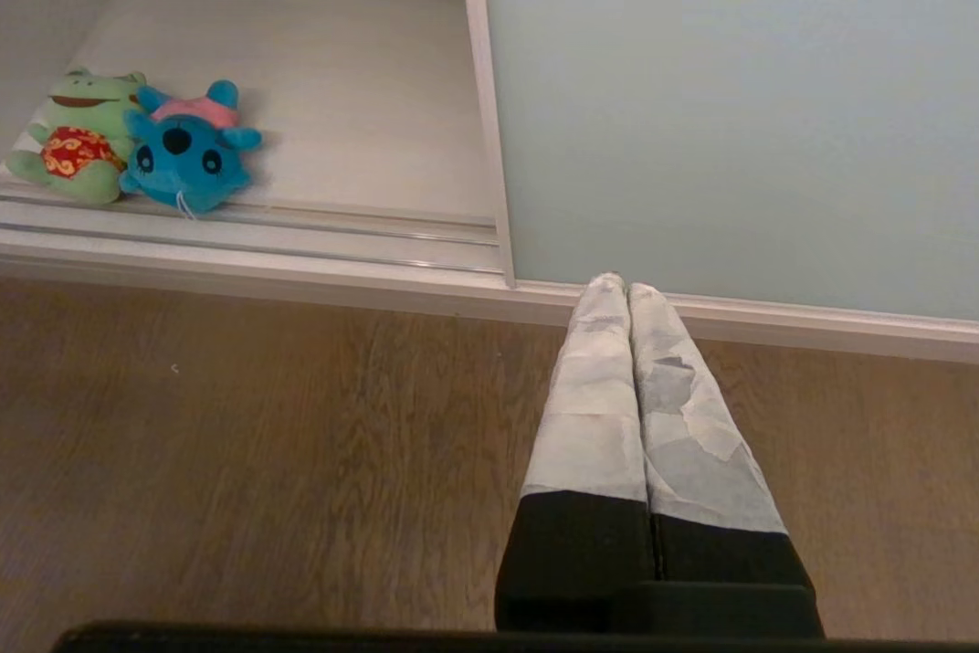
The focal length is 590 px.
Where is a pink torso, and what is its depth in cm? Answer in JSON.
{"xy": [202, 106], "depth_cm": 72.1}
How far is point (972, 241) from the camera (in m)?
0.563
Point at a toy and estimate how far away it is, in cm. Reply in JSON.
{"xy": [185, 167], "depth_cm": 67.2}
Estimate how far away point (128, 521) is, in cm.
64.7
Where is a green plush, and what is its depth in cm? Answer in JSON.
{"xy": [76, 165], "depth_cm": 68.6}
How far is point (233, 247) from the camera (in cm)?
72.6
